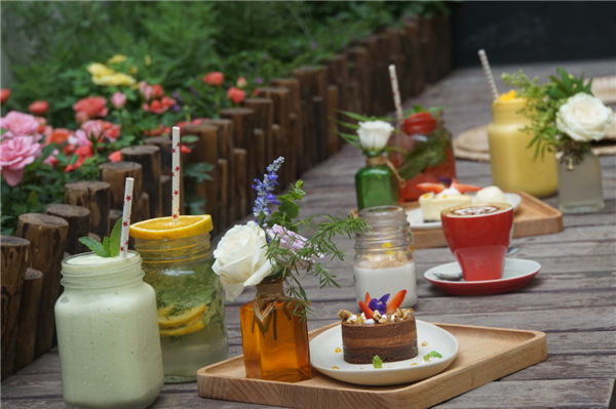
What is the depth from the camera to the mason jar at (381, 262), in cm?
206.9
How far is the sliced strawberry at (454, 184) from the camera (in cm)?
270.0
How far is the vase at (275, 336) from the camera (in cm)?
174.7
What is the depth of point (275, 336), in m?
1.719
